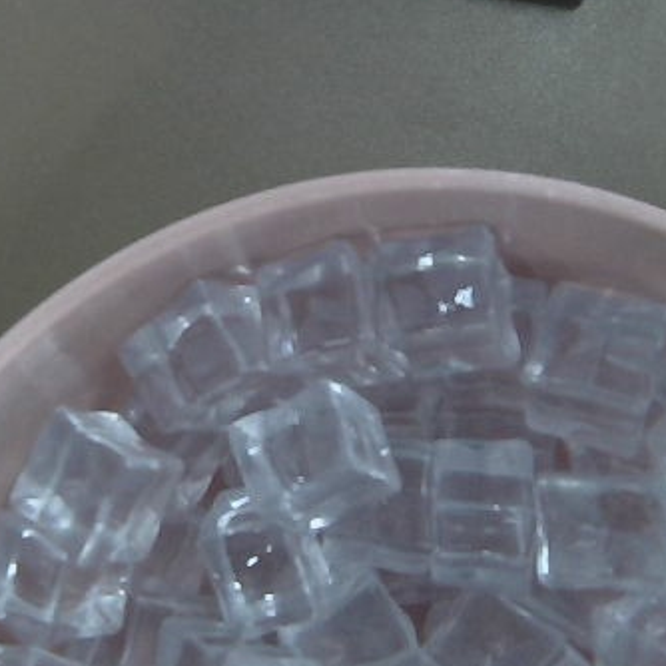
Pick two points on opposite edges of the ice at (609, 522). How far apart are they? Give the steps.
True span ≈ 2.1 cm
Edges: (609, 477), (609, 587)
Span in pixels = 587 - 477 = 110 px
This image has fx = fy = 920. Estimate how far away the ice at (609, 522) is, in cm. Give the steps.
Depth = focal length · true span / span in pixels = 920 · 2.1 / 110 = 17.6 cm
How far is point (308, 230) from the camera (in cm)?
15.9
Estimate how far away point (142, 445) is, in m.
0.179
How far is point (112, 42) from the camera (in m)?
0.248
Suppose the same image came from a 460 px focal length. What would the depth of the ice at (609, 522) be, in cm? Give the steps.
Depth = focal length · true span / span in pixels = 460 · 2.1 / 110 = 8.8 cm
